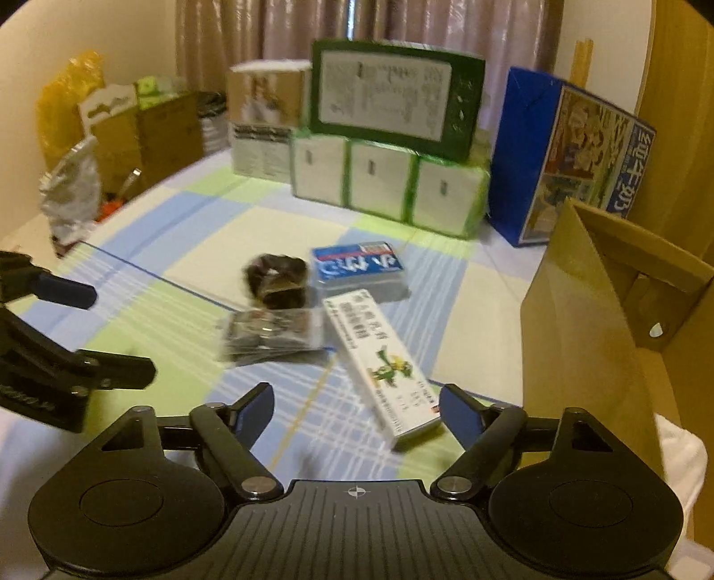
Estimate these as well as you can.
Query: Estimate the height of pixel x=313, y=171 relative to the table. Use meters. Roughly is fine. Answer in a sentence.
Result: It's 0.05 m up.
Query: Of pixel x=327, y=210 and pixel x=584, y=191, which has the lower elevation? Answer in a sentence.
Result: Pixel x=327, y=210 is lower.
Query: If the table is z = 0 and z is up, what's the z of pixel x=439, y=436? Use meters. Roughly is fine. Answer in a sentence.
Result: It's 0.00 m up.
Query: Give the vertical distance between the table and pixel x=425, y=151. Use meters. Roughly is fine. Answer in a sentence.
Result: It's 0.10 m up.
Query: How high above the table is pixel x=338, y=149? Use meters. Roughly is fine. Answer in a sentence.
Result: It's 0.08 m up.
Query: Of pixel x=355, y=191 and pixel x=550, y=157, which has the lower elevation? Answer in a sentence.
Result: Pixel x=355, y=191 is lower.
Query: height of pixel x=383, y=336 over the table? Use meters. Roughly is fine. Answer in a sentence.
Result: Its height is 0.03 m.
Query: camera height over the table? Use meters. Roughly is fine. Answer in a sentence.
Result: The camera is at 0.21 m.
